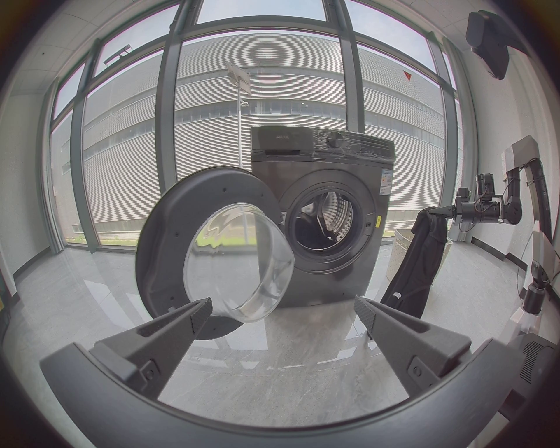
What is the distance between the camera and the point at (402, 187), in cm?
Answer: ~125.3cm
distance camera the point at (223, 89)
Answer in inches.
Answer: ~34.9in
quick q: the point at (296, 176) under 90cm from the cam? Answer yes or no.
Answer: yes
